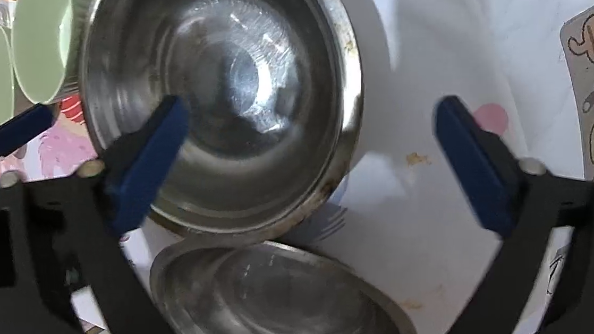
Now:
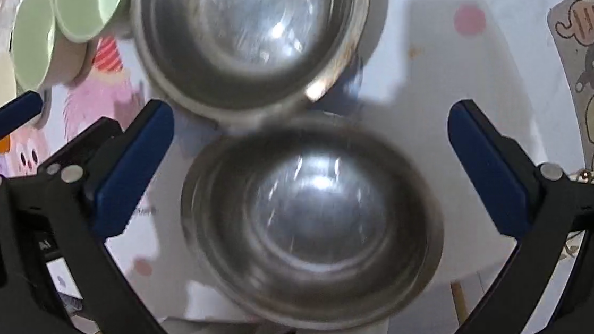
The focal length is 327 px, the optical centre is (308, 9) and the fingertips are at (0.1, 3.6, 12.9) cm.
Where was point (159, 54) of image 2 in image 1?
[112, 136]
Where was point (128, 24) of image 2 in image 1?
[80, 91]
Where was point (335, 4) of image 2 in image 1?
[317, 89]
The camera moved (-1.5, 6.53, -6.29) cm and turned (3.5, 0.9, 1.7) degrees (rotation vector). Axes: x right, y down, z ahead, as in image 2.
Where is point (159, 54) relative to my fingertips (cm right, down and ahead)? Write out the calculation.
In image 1: (112, 136)
Lens distortion: too large to triangulate
Depth by eye ~ 23.3 cm
Right of the camera ~ -11.5 cm
Down from the camera ~ 3.5 cm
From the fingertips = (right, down, depth) - fingertips = (-11.5, 3.5, 23.3) - (0.1, 3.6, 12.9) = (-11.6, -0.1, 10.4) cm
If I closed now, would that point be between the fingertips? no
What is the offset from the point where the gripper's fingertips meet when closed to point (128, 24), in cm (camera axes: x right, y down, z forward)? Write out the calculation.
In image 1: (80, 91)
Lens distortion: too large to triangulate
Depth by eye ~ 26.6 cm
Right of the camera ~ -16.4 cm
Down from the camera ~ 1.4 cm
From the fingertips = (right, down, depth) - fingertips = (-16.4, 1.4, 26.6) - (0.1, 3.6, 12.9) = (-16.5, -2.2, 13.7) cm
If I closed now, would that point be between the fingertips? no
